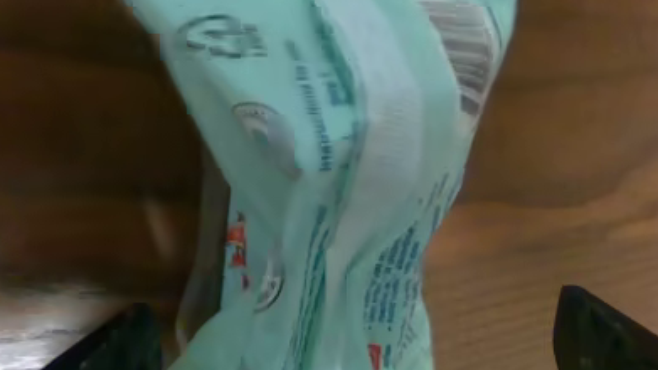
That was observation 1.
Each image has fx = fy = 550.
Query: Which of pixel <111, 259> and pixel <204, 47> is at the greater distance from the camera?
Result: pixel <111, 259>
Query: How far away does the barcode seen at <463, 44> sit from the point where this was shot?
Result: 9.5 cm
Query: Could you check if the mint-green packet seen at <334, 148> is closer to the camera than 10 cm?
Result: yep
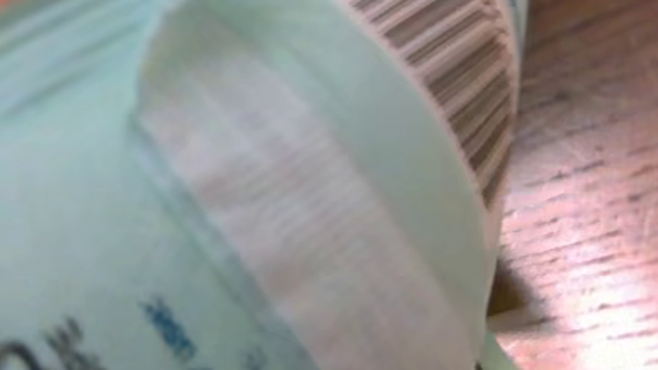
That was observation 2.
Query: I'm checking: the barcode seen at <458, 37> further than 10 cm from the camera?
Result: nope
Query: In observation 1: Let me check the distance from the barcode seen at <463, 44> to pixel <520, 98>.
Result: 6.2 cm
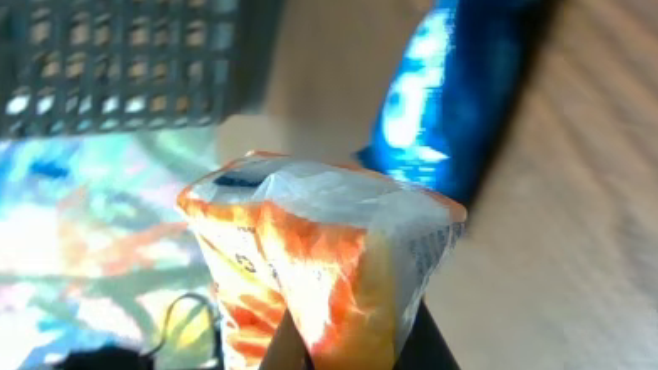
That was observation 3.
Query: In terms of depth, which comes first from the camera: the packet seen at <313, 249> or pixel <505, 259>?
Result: the packet seen at <313, 249>
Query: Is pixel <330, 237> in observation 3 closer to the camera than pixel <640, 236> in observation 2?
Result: yep
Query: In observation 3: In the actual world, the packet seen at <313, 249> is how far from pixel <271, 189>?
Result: 1.8 cm
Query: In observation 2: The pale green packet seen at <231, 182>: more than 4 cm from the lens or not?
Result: yep
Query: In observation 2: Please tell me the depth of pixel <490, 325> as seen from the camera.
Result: 12.0 cm
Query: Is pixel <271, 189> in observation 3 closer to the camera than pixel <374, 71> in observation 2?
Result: nope
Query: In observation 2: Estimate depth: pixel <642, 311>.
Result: 11.0 cm
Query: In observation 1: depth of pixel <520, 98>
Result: 15.0 cm
